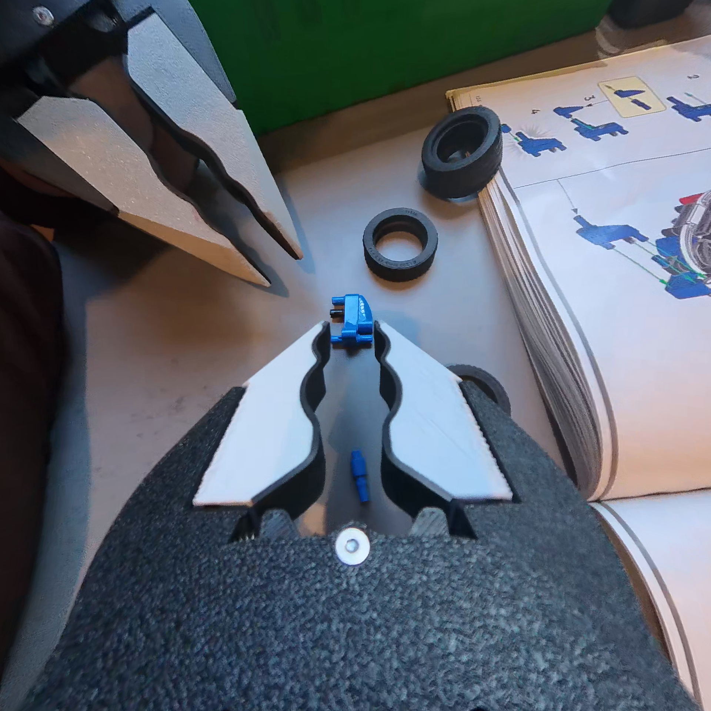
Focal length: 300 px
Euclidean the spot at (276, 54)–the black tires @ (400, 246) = 134 mm
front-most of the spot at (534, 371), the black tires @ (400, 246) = the spot at (534, 371)
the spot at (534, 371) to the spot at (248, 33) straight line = 240 mm
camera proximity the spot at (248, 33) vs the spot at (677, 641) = the spot at (677, 641)
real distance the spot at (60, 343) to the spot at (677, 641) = 325 mm
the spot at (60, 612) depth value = 149 mm
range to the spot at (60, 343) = 191 mm
